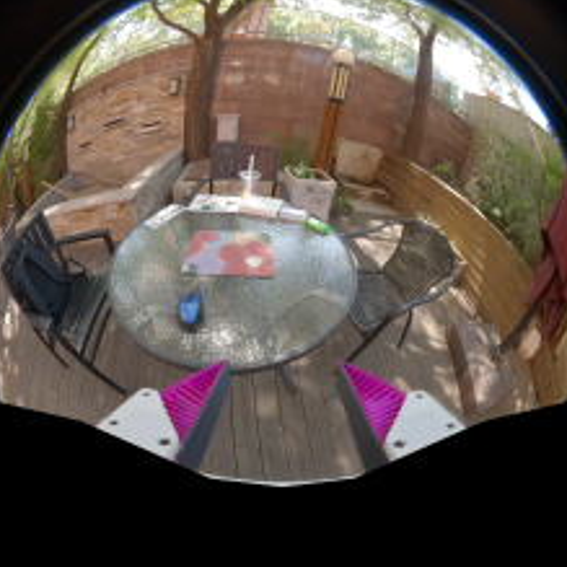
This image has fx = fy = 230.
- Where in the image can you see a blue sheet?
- The camera can't see the blue sheet from here.
- If I'm looking through this camera, how far away is the mouse? Tell me briefly.
- 1.5 ft from the camera.
- Any planter in view? Answer yes or no.
- Yes.
- Locate a brick wall and estimate the distance from the camera (feet).
- (252, 97), 8.3 ft
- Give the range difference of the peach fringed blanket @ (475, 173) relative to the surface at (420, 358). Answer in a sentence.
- This photo doesn't show any peach fringed blanket.
- Tell me the distance between the camera and the surface at (389, 314). Tell me briefly.
- About 2.7 ft from the camera.
